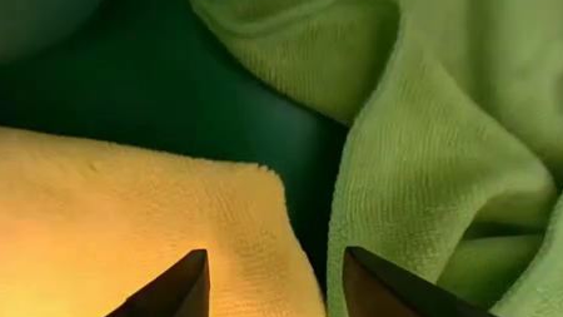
Is the gap between the fingertips and the yellow towel seen at <9, 226> smaller than 3 centimeters? no
up/down in my cam frame to face the green towel seen at <471, 73>
Tell me briefly. Up.
How far should the end effector advance along its axis to be level with the green towel seen at <471, 73>? Tell me briefly. 6.7 centimeters in the pointing direction.
gripper has to go left to reach the green towel seen at <471, 73>? no
